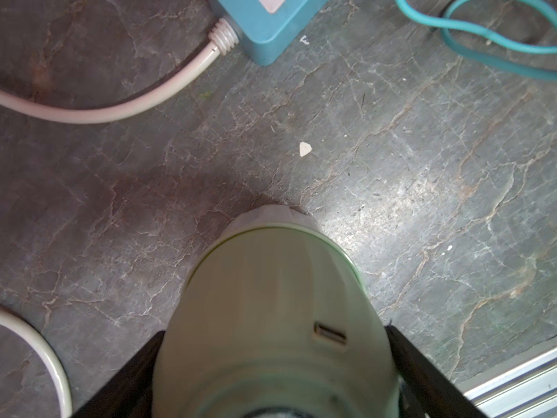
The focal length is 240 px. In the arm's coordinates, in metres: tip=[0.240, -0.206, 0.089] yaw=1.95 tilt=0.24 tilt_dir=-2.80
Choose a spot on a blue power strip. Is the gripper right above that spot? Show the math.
Blue power strip: pixel (266, 22)
Going straight down, the gripper lands at: (273, 254)
Gap right in the picture ≈ -0.004 m
Gap up in the picture ≈ 0.126 m
Picture right, in the arm's axes = (cos(yaw), sin(yaw)) = (cos(1.95), sin(1.95)) = (-0.370, 0.929)
Picture up, in the arm's axes = (-sin(yaw), cos(yaw)) = (-0.929, -0.370)
Move = gap right · picture right + gap up · picture up = -0.004 · (-0.370, 0.929) + 0.126 · (-0.929, -0.370) = (-0.116, -0.050) m
New position = tip + move = (0.240, -0.206) + (-0.116, -0.050) = (0.124, -0.256) m
Length of the move = √((-0.116)² + (-0.050)²) = 0.126 m
Lined up (within 0.02 m)? 0.126 ≥ 0.02, so no
